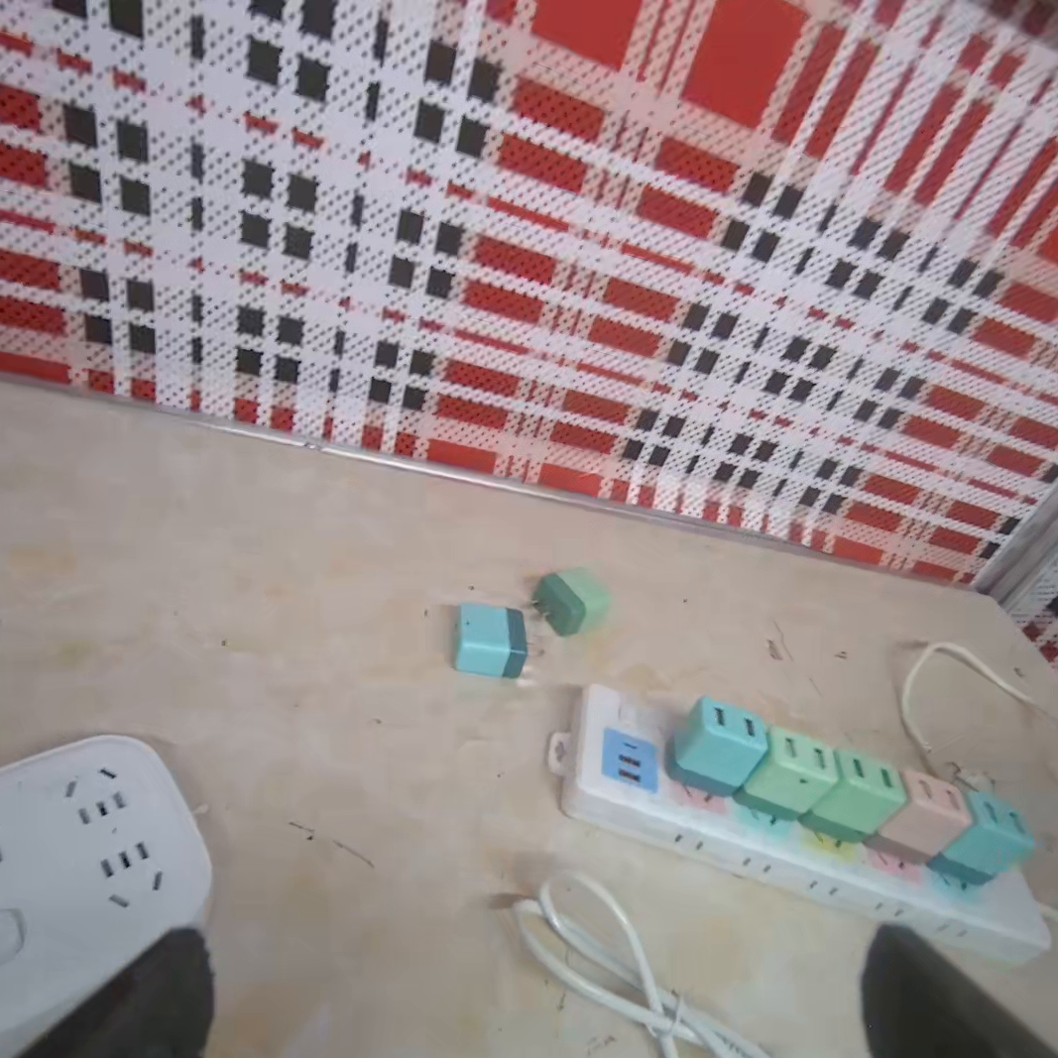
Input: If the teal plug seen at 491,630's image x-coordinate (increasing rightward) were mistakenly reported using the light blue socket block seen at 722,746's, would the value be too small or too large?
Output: too large
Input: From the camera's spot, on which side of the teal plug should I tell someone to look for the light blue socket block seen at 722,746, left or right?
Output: right
